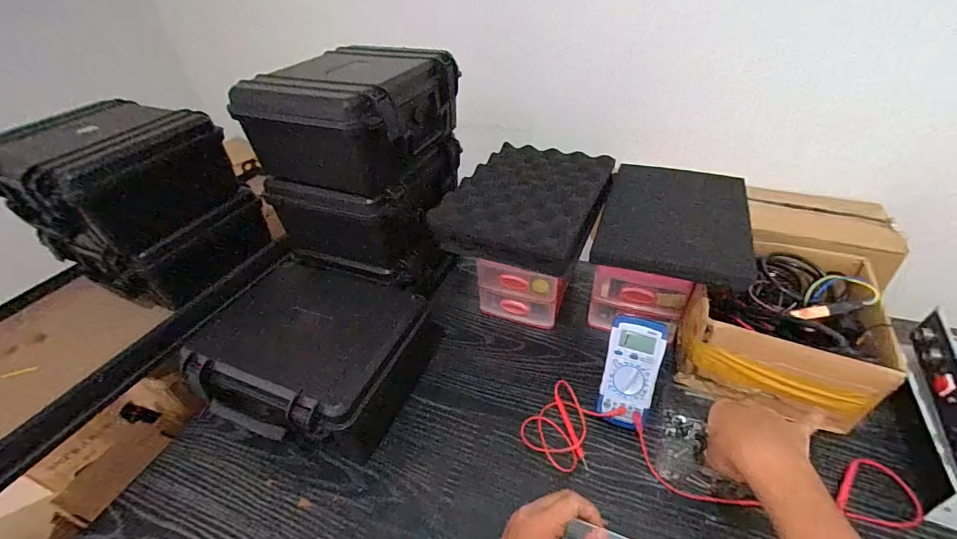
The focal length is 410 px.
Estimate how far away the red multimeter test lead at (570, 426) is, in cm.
52.6
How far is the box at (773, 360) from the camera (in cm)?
55.8
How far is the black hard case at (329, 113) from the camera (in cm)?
61.1
